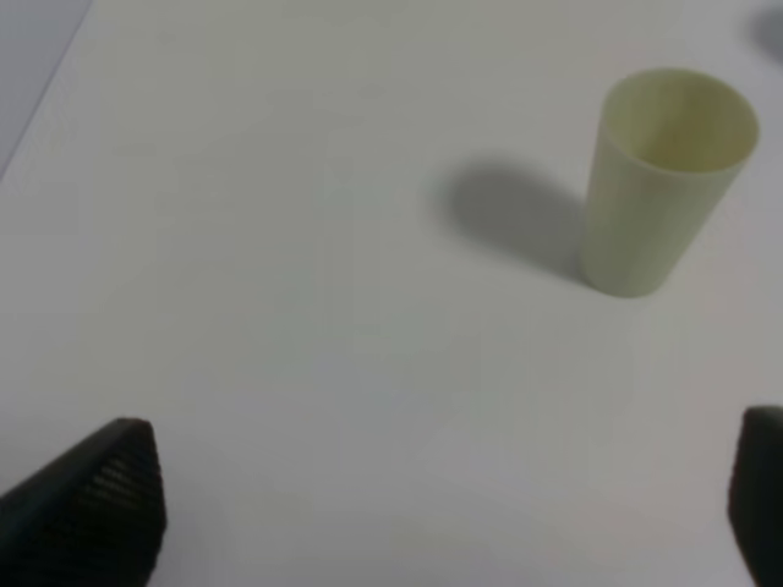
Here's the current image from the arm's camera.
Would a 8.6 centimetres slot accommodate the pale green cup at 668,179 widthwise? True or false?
True.
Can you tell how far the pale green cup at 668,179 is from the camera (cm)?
Roughly 29.8 centimetres.
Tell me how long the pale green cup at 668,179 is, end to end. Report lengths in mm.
Around 111 millimetres, longest side.
